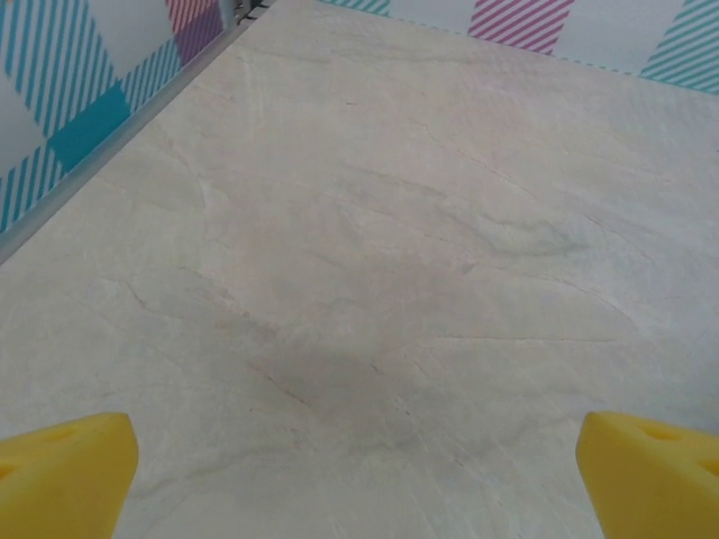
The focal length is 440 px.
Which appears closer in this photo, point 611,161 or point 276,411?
point 276,411

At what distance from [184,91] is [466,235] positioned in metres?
0.253

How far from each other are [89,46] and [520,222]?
0.353m

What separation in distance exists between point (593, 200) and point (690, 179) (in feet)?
0.296

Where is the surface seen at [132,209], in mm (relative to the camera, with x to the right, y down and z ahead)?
(-142, -39, 281)

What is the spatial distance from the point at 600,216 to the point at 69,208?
353 millimetres

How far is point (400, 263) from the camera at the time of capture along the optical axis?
0.270 metres

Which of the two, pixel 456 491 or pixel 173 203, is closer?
pixel 456 491

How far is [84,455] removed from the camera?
0.253ft

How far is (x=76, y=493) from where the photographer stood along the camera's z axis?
0.247 ft

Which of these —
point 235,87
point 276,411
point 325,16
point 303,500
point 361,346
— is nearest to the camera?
point 303,500

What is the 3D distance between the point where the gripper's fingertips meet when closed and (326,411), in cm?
12.8

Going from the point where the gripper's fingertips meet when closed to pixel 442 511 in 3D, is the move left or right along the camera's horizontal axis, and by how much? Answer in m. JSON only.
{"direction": "right", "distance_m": 0.038}

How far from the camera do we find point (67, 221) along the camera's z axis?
0.272m

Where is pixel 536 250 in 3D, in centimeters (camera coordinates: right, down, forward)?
(11.8, -1.3, 28.2)

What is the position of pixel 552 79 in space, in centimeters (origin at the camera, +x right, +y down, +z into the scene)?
(18.2, -17.6, 40.1)

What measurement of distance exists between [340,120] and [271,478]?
26.0 centimetres

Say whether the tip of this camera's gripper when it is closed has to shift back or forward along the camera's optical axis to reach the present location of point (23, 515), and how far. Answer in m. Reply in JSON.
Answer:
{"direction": "back", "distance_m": 0.029}

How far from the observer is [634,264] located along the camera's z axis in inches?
11.04

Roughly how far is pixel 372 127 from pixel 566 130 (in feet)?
0.526

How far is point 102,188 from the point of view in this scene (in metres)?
0.290

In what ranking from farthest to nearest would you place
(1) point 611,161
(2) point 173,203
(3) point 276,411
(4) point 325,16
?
(4) point 325,16 → (1) point 611,161 → (2) point 173,203 → (3) point 276,411

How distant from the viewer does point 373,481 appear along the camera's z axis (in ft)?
0.651

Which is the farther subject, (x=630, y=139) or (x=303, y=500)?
(x=630, y=139)

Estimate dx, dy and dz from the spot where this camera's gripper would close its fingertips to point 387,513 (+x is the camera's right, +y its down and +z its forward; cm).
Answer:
(1.4, 7.1, 9.8)

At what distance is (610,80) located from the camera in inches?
16.01

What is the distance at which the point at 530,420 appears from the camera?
0.219 metres
